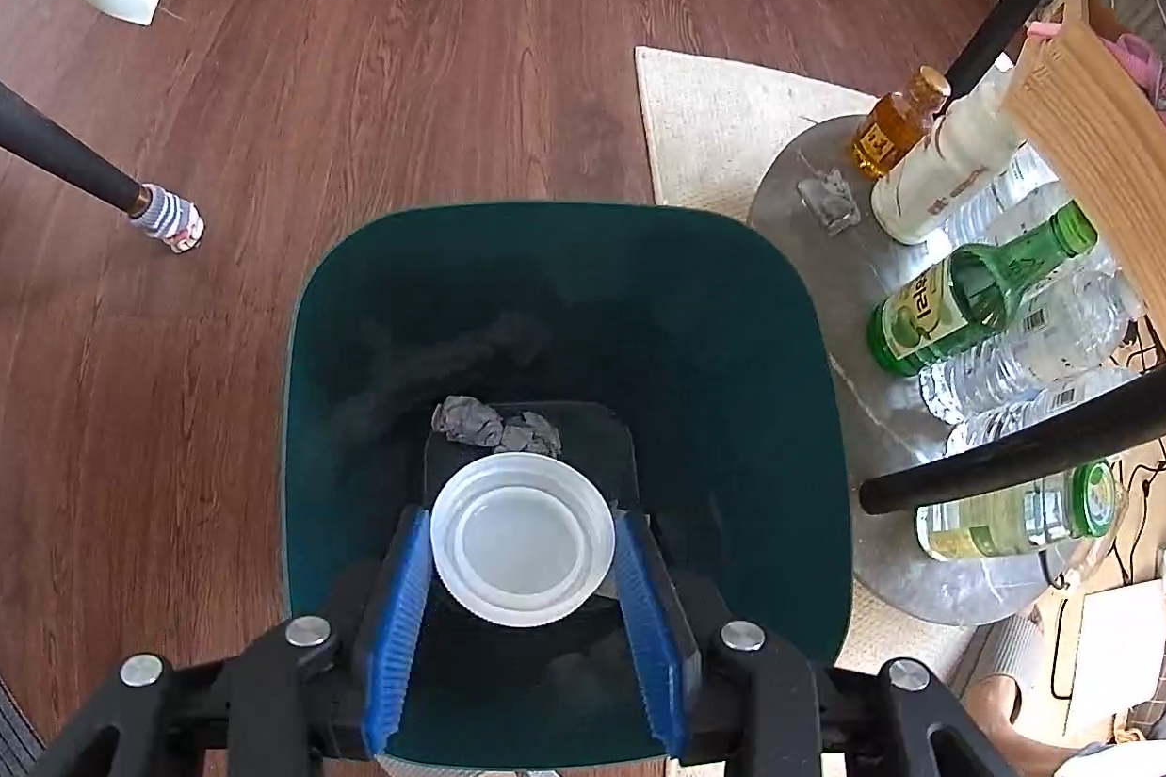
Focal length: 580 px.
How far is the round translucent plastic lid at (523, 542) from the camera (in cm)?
13.3
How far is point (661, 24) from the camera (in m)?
0.647
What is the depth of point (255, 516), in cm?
46.5
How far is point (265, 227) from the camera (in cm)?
54.2
